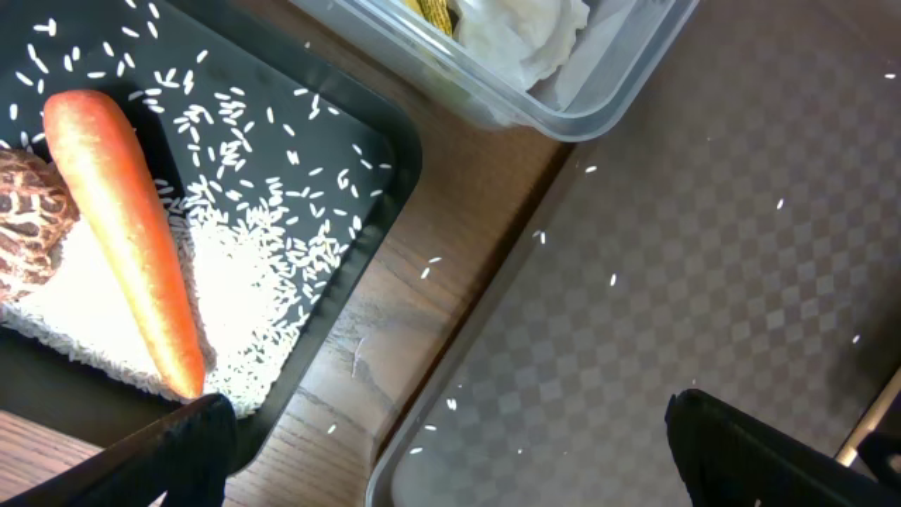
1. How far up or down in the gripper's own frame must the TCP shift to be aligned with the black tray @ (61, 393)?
Shift 7.6 cm down.
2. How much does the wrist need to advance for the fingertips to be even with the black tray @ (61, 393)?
Something like 8.6 cm.
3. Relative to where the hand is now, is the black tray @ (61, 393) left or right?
Left, that's it.
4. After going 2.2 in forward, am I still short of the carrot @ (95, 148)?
Yes.
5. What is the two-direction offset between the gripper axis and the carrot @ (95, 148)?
It's 14.6 cm to the left and 3.0 cm up in the gripper's frame.
